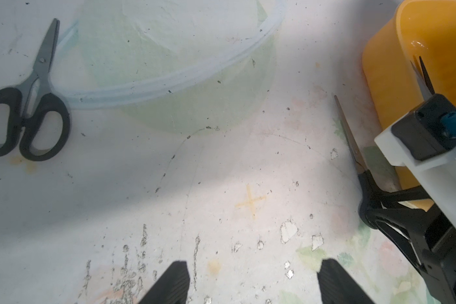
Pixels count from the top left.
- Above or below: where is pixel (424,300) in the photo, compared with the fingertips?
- Below
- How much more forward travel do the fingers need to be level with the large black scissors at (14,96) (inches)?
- 4.1 inches
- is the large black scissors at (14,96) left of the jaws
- Yes
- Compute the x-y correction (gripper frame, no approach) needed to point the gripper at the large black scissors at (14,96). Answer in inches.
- 7.3 inches left, then 1.5 inches up
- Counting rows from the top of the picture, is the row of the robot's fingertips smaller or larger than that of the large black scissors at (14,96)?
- Larger
